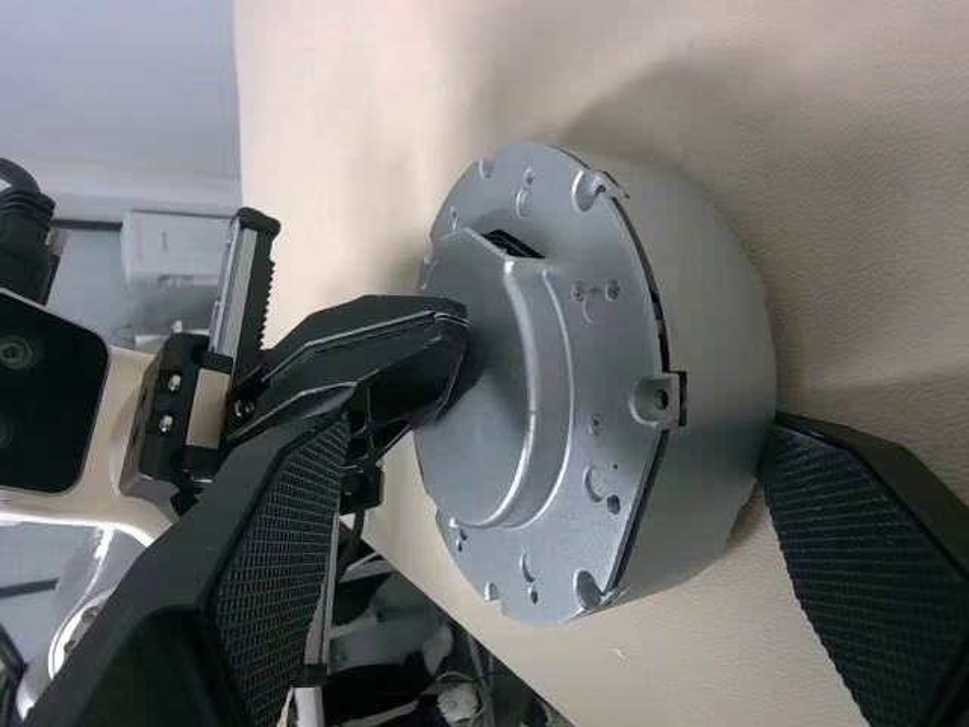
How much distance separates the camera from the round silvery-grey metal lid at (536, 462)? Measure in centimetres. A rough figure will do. 10
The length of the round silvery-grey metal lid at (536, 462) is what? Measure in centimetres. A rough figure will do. 8
